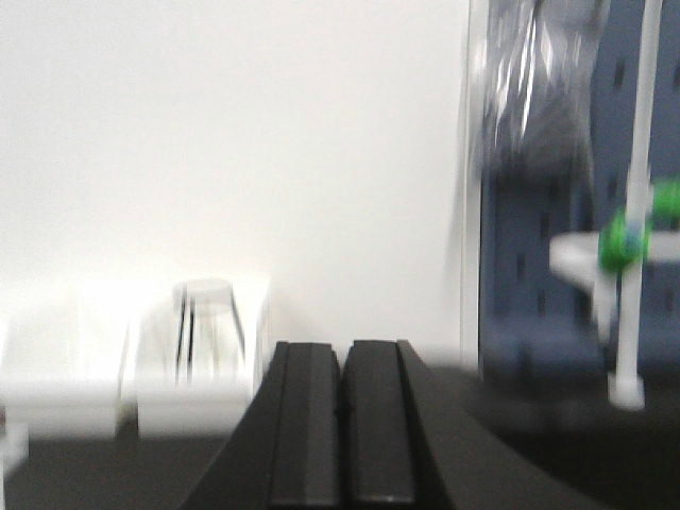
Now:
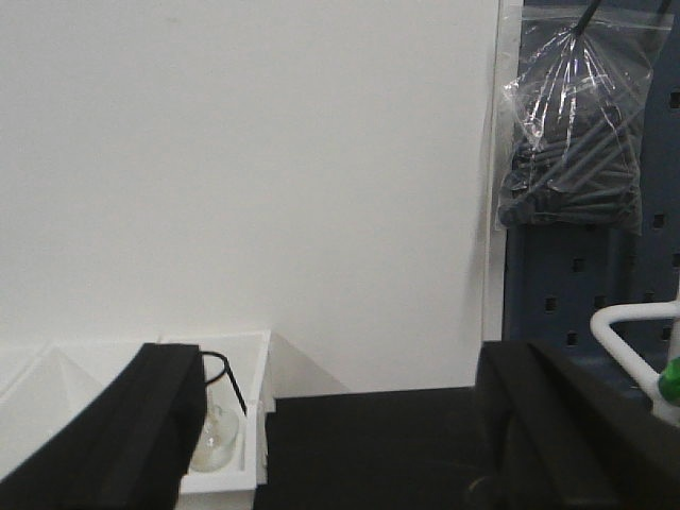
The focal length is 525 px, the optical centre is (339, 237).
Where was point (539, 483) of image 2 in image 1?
on the gripper
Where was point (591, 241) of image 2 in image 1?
[554, 201]
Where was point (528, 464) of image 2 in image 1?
on the gripper
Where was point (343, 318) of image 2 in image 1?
[337, 271]
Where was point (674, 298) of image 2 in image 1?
[632, 256]
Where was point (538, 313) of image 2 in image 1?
[511, 267]
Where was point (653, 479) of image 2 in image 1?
on the gripper
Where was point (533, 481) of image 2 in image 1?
on the gripper
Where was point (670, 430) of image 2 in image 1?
on the gripper
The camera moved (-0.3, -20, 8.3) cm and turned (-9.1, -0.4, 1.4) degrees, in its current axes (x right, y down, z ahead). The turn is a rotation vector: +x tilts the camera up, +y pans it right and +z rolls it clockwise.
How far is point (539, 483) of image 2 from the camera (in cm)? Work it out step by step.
In image 1: it moves with the camera, so can't triangulate
Estimated depth: about 7.7 cm
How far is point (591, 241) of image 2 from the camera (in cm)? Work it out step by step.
In image 1: (554, 201)
Lens distortion: small
Corrected for the turn = (554, 201) rotated by (9.1, 0.4, -1.4) degrees = (562, 110)
Disparity in y = 110 - 241 = -131 px
Pixels from centre = 110 - 237 = -127 px
Depth = (focal length * move down - pixels from centre * move ahead) / disparity = (525 * (-20) - (-127) * 8.3) / (-131) = (-10500 - (-1054.1)) / (-131) = -9445.9 / (-131) = 72.1 cm
